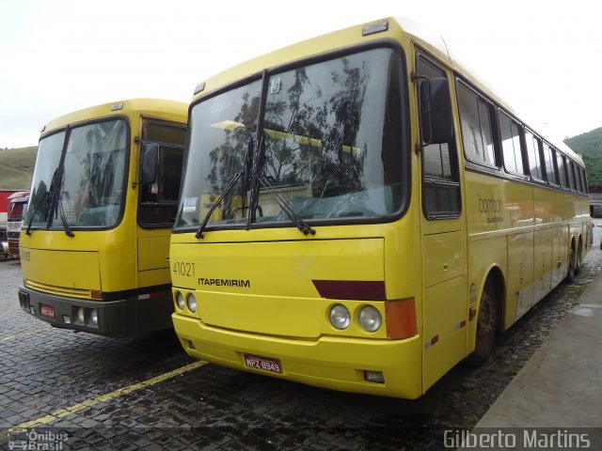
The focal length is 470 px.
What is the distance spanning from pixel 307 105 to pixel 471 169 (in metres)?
1.70

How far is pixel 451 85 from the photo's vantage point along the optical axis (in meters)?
4.14

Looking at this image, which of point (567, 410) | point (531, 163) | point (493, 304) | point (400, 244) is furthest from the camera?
point (531, 163)

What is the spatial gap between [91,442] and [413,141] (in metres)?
3.34

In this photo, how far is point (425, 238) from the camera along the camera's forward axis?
11.0ft

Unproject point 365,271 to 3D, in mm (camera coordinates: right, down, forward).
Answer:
(432, 306, 3121)

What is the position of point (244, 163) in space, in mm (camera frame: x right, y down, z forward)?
(-475, -514, 3887)

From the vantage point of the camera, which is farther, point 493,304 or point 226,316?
point 493,304

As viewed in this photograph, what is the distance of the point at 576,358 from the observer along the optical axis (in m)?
4.79

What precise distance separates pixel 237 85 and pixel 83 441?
10.5 ft

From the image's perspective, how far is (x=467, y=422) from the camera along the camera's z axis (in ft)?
12.4

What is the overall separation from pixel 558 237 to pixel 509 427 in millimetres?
5791

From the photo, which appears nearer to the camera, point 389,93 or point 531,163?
point 389,93

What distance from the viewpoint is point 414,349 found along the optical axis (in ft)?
10.3

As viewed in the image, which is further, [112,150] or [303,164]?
[112,150]

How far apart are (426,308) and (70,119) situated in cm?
483

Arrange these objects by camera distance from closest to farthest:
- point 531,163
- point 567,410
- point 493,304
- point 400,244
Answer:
point 400,244
point 567,410
point 493,304
point 531,163

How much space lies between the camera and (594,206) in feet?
152

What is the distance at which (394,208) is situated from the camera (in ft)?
10.4

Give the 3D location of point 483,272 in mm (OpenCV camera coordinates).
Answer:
(1753, 455, 4461)

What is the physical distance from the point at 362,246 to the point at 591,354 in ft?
11.2

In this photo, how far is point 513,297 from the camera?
5.40 metres

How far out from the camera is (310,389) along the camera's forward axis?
4488 millimetres
